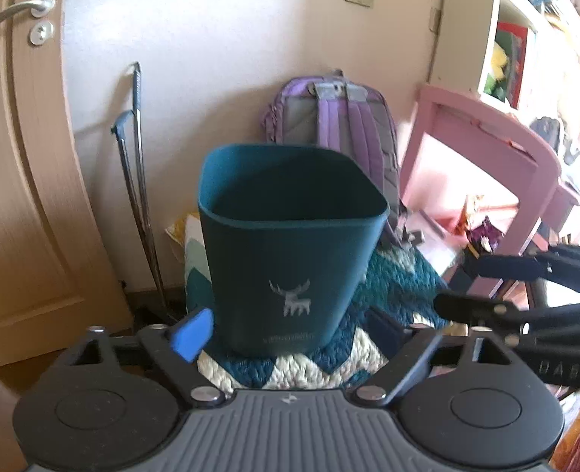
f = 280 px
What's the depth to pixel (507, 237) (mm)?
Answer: 509
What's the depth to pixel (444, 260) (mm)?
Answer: 858
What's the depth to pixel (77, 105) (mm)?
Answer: 476
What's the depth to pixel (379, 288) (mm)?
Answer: 602
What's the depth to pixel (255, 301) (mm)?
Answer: 334
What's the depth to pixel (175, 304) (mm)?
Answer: 857
